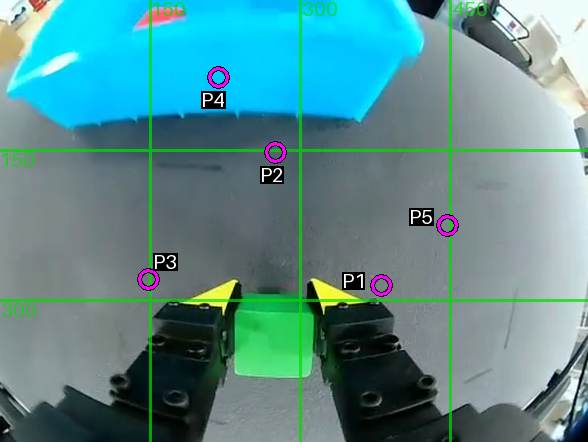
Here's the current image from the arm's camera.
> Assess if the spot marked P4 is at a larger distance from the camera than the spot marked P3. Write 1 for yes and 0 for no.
0
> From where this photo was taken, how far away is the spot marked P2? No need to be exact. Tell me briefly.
Approximately 0.12 meters.
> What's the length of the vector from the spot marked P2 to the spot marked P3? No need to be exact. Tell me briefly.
Approximately 0.10 meters.
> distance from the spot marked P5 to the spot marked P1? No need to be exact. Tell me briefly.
It's about 0.06 meters.
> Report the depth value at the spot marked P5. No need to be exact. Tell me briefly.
It's roughly 0.13 meters from the lens.
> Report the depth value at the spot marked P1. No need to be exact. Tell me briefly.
0.12 meters, roughly.
